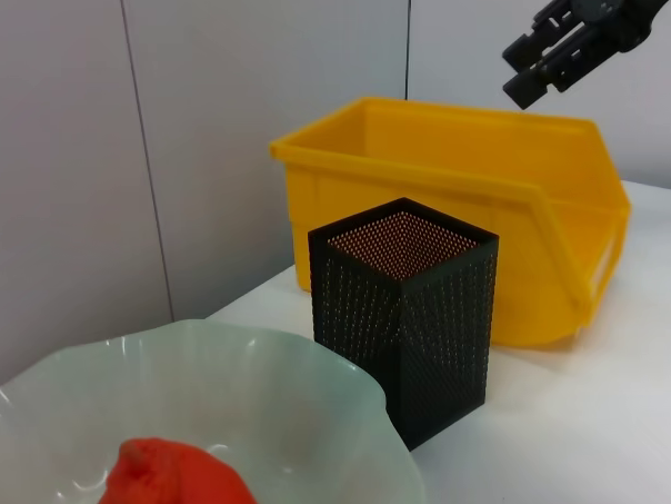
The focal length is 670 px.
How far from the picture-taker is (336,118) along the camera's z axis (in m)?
0.516

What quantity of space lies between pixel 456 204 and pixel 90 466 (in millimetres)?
248

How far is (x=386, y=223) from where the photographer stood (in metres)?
0.390

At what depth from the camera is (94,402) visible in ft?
1.150

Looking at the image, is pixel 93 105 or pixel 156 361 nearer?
pixel 156 361

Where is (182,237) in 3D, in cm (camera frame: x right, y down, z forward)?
(-11.8, -1.1, 52.4)

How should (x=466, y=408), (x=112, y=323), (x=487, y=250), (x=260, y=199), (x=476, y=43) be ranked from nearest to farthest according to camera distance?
(x=487, y=250) < (x=466, y=408) < (x=112, y=323) < (x=260, y=199) < (x=476, y=43)

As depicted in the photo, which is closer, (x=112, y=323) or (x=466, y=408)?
(x=466, y=408)

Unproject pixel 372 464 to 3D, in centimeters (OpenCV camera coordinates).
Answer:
(1.6, 9.2, 29.3)

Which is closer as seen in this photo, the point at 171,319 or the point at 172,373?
the point at 172,373

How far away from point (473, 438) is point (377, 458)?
98mm

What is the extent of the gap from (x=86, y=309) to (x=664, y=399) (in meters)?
0.369

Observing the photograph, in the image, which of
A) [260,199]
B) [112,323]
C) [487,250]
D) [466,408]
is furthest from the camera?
[260,199]

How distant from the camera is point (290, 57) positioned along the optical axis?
59.0 centimetres

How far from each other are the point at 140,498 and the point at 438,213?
212 mm

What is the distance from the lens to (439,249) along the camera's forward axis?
381 mm

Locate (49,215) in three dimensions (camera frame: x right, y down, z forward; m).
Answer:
(-0.178, -0.023, 0.423)

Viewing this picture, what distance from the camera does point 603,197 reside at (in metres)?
0.491

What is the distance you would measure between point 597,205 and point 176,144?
1.014ft

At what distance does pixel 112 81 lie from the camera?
440 millimetres

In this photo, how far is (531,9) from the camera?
2.308 feet

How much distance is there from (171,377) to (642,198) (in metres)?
0.498

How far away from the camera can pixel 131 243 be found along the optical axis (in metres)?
0.483
